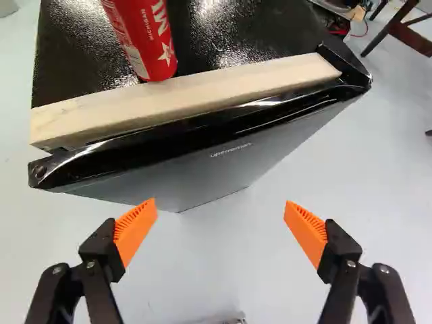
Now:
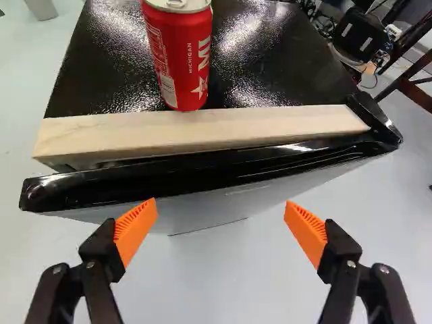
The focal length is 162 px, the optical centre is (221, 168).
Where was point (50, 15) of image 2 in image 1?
[13, 10]
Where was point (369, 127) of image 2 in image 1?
[341, 72]
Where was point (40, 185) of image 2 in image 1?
[43, 166]
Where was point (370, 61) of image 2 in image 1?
[358, 6]
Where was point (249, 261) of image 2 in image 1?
[253, 224]
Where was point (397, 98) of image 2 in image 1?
[390, 44]
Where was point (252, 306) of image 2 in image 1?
[261, 261]
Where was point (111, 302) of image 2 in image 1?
on the gripper
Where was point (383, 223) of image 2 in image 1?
[379, 173]
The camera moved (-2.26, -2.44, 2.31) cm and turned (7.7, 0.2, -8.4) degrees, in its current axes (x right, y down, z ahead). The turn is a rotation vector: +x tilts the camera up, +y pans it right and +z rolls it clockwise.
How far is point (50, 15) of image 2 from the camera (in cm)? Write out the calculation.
Same point in image 1: (13, 10)
Lens distortion: too large to triangulate
Estimated depth ~ 143.5 cm
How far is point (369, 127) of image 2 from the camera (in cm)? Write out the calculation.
Same point in image 1: (341, 72)
Lens distortion: small
Without the rotation = (341, 72) rotated by (-7.7, -0.2, 8.4) degrees = (343, 116)
Disparity in x = 343 - 369 = -26 px
Pixels from centre = 343 - 221 = 122 px
Depth = (focal length * move right - pixels from centre * move ahead) / disparity = (162 * (-2.26) - 122 * 2.31) / (-26) = (-366.12 - 281.82) / (-26) = -647.94 / (-26) = 24.9 cm
